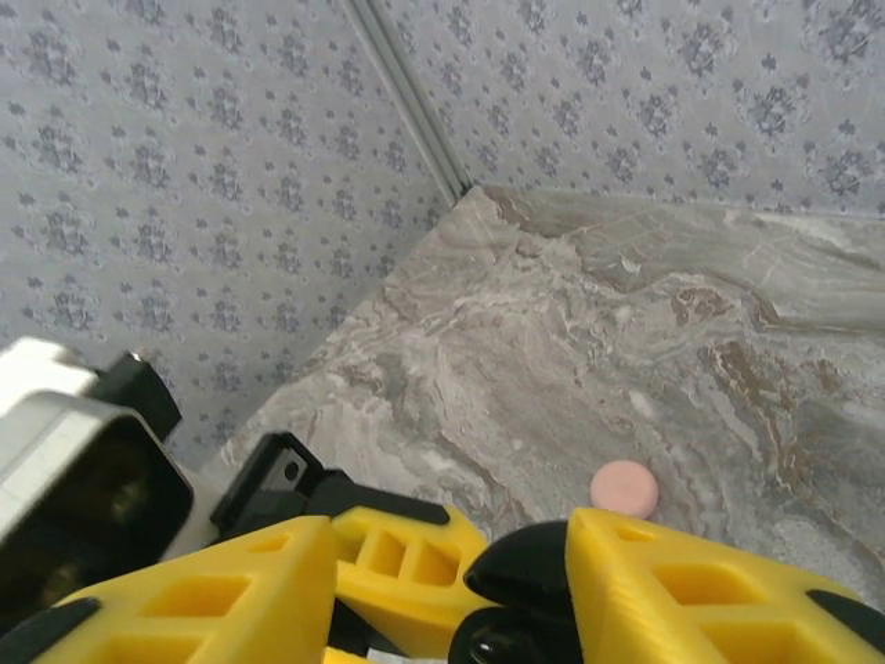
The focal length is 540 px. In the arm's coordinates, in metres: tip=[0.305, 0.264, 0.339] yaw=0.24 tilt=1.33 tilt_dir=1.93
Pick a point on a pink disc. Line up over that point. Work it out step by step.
Pink disc: pixel (622, 484)
Spot straight below the gripper: (503, 594)
Offset right in the picture ≈ 0.007 m
Offset up in the picture ≈ 0.185 m
Picture right, in the arm's axes = (cos(yaw), sin(yaw)) = (cos(0.24), sin(0.24)) = (0.971, 0.238)
Picture up, in the arm's axes = (-sin(yaw), cos(yaw)) = (-0.238, 0.971)
Move = offset right · picture right + offset up · picture up = 0.007 · (0.971, 0.238) + 0.185 · (-0.238, 0.971) = (-0.037, 0.181) m
Goal = tip + move = (0.305, 0.264) + (-0.037, 0.181) = (0.268, 0.445) m
Distance to move = √((-0.037)² + 0.181²) = 0.185 m
Already lined up (within 0.02 m)? 0.185 ≥ 0.02, so no
